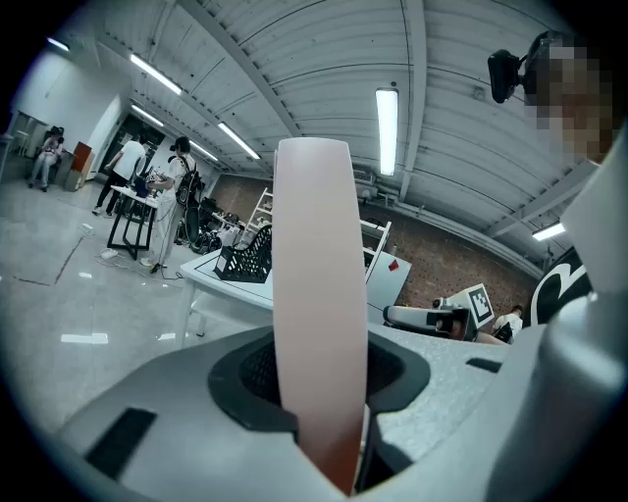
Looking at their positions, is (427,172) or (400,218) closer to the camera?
(427,172)

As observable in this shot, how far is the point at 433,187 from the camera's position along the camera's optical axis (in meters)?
2.12

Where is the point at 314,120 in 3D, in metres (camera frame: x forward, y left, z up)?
(1.961, 0.019, 2.107)

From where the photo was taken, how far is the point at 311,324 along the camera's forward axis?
7.7 cm

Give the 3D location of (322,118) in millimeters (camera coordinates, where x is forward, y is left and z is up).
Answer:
(1860, -103, 2045)

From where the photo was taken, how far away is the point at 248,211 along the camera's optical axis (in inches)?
185.00

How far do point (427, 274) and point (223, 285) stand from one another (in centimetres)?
329.5

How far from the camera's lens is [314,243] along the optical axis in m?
0.08

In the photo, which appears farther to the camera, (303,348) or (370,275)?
(370,275)

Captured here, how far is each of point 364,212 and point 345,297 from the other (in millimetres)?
3509

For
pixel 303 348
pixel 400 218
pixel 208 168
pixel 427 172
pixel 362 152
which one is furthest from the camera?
pixel 208 168

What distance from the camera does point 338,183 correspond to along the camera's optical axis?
3.27 inches

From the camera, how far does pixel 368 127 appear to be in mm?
1712

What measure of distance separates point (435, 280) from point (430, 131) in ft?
8.46

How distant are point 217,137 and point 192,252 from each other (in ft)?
11.49

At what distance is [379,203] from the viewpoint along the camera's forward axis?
301.7 centimetres

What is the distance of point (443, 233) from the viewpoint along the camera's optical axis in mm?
2531

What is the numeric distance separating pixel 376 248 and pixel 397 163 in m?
1.66

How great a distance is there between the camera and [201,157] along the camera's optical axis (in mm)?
4525

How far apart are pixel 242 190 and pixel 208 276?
5.60 meters

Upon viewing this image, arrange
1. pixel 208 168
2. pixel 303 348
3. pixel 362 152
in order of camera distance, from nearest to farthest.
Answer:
pixel 303 348
pixel 362 152
pixel 208 168

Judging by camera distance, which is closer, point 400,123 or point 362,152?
point 400,123

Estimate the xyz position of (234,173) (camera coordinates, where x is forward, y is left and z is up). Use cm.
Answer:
(530.3, 338.4, 317.0)
